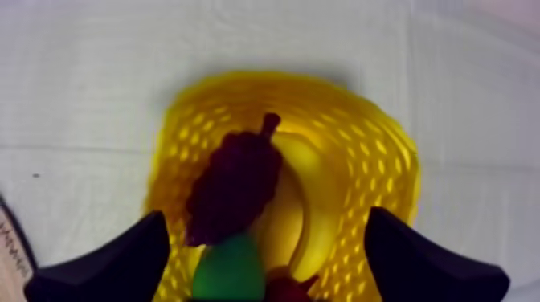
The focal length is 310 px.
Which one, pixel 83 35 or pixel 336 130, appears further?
pixel 83 35

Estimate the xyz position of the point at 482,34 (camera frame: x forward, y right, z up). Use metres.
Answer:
(0.323, 0.265, 0.154)

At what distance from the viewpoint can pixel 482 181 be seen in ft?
1.037

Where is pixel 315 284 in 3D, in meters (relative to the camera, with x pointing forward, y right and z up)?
(0.265, 0.033, -0.120)

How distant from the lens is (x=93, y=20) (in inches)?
10.66

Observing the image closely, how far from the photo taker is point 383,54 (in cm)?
30.5

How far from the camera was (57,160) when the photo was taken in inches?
10.40

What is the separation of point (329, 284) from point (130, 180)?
8.16 inches

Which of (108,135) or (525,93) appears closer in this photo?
(108,135)

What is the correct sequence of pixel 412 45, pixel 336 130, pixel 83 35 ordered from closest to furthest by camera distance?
1. pixel 336 130
2. pixel 83 35
3. pixel 412 45

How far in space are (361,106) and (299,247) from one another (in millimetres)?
145

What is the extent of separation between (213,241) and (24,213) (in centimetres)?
23.0

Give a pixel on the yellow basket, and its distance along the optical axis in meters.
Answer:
(362, 153), 0.239 meters

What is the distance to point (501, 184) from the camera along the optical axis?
0.320 meters

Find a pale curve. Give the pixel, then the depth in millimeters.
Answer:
[323, 204], 266 millimeters

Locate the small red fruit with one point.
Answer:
[289,287]

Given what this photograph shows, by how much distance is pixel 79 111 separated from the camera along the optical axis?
268 mm

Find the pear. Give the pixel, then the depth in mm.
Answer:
(228, 268), 223 mm

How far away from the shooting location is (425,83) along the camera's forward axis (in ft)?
1.017

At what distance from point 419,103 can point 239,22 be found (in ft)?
0.670

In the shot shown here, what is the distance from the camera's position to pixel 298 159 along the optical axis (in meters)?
0.265
